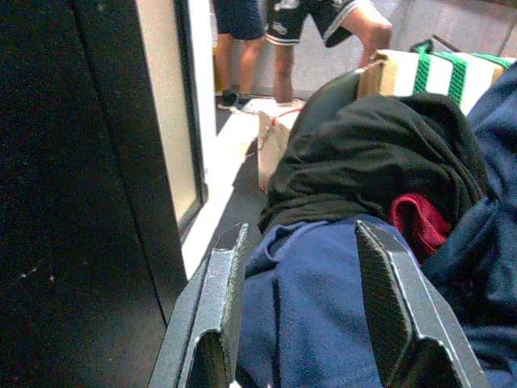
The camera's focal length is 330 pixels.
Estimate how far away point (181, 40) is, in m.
0.96
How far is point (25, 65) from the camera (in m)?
0.20
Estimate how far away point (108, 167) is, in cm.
30.8
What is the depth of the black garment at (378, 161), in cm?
26.0
